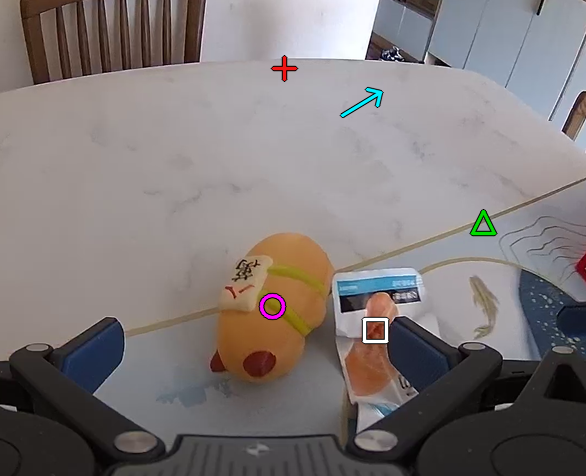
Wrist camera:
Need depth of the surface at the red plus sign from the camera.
44.4 cm
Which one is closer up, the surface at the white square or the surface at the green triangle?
the surface at the white square
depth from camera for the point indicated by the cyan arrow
44.8 cm
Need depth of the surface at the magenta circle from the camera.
17.3 cm
